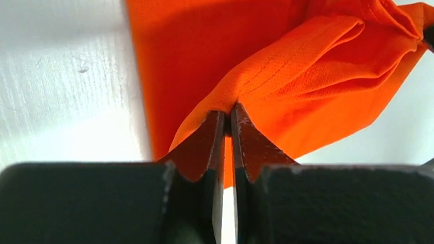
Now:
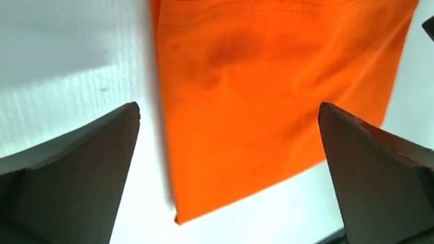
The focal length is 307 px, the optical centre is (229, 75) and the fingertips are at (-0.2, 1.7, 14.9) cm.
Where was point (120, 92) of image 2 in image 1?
[100, 74]
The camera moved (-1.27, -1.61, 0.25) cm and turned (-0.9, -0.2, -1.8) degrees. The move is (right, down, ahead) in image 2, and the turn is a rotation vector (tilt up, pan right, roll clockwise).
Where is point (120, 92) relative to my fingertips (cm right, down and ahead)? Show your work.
In image 1: (100, 74)
Lens distortion: small
Without the rotation = (100, 74) rotated by (0.9, 0.2, 1.8) degrees = (101, 65)
Disparity in y = 65 - 92 = -27 px
Pixels from centre = 65 - 75 = -10 px
Depth = (focal length * move down - pixels from centre * move ahead) / disparity = (307 * (-1.61) - (-10) * 0.25) / (-27) = (-494.27 - (-2.5)) / (-27) = -491.77 / (-27) = 18.2 cm
Right of the camera = (x - centre x) * depth / focal length = (120 - 229) * 18.2 / 307 = -6.5 cm
Down from the camera = (y - centre y) * depth / focal length = (92 - 75) * 18.2 / 307 = 1.0 cm
From the fingertips = (right, down, depth) - fingertips = (-6.5, 1.0, 18.2) - (-0.2, 1.7, 14.9) = (-6.3, -0.7, 3.3) cm
Would the fingertips close on that exact spot? no
